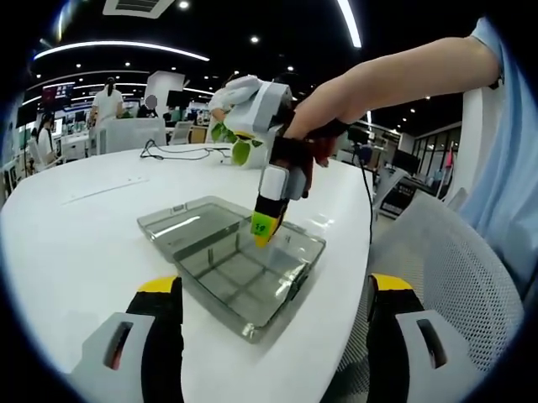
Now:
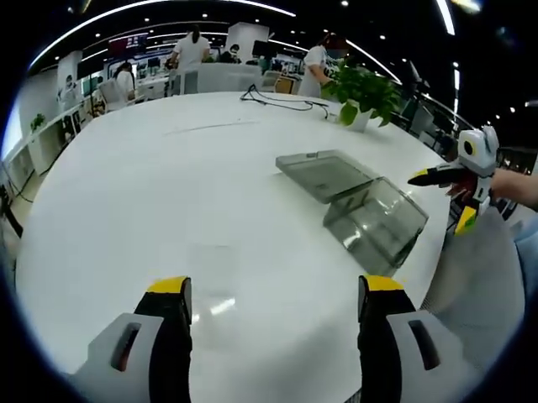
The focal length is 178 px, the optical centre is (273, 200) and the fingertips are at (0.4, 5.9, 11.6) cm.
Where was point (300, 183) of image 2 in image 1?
[155, 243]
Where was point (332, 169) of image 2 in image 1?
[204, 218]
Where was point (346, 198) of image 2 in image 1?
[204, 250]
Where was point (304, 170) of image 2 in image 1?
[165, 226]
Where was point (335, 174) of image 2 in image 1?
[205, 223]
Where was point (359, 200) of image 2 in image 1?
[230, 246]
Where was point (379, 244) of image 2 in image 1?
[258, 291]
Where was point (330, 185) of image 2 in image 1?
[188, 238]
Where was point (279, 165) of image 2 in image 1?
[140, 227]
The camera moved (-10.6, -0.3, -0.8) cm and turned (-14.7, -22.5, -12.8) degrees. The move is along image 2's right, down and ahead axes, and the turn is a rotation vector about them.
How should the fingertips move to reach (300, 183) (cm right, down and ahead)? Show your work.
Match in image 1: (155, 243)
Lens distortion: too large to triangulate
Depth by eye ≈ 24.3 cm
Right of the camera = (x − centre x) × depth ÷ focal length = (300 − 273) × 24.3 ÷ 178 = 3.7 cm
Down from the camera = (y − centre y) × depth ÷ focal length = (183 − 200) × 24.3 ÷ 178 = -2.3 cm
From the fingertips = (right, down, depth) − fingertips = (3.7, -2.3, 24.3) − (0.4, 5.9, 11.6) = (3.3, -8.2, 12.7) cm
Between the fingers? no
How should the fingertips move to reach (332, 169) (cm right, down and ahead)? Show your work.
Match in image 1: (204, 218)
Lens distortion: too large to triangulate
Depth by eye ≈ 29.6 cm
Right of the camera ≈ 10.3 cm
Down from the camera ≈ -5.5 cm
From the fingertips = (right, down, depth) − fingertips = (10.3, -5.5, 29.6) − (0.4, 5.9, 11.6) = (9.9, -11.4, 18.0) cm
Between the fingers? no
